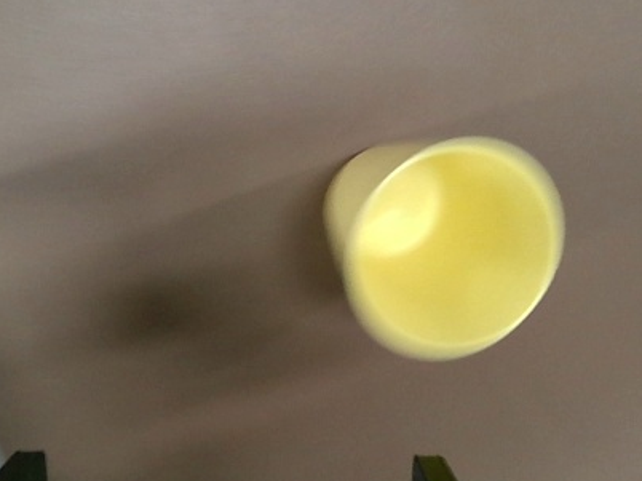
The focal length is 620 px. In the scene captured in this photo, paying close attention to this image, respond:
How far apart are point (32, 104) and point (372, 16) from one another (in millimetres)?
147

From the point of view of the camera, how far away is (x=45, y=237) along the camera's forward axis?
0.854ft

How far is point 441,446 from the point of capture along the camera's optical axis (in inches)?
13.41

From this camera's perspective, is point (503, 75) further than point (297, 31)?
Yes

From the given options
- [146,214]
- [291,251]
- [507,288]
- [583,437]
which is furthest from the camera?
[583,437]

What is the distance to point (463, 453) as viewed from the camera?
345 millimetres

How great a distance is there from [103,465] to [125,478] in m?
0.01

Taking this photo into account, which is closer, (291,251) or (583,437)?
(291,251)

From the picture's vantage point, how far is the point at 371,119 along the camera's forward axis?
0.28 metres

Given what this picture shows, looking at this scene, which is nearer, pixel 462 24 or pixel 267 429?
pixel 462 24

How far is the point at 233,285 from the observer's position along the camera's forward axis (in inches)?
11.30

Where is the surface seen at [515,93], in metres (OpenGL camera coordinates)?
(0.088, 0.067, -0.288)

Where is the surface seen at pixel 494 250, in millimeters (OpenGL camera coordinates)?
(70, -4, -258)

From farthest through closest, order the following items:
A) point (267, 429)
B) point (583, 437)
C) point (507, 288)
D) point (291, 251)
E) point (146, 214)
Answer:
point (583, 437) > point (267, 429) > point (291, 251) > point (146, 214) > point (507, 288)

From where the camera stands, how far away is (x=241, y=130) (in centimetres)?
26.6

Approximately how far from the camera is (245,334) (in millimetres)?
296

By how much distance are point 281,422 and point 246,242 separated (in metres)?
0.10

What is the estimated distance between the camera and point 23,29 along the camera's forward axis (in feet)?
0.77

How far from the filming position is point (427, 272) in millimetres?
279

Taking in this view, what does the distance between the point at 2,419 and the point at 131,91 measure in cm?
16.6

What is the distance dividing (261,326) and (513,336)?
13.2cm

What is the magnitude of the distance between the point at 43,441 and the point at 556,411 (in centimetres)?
26.9

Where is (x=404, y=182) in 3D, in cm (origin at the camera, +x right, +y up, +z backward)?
(3.7, 2.6, -28.4)
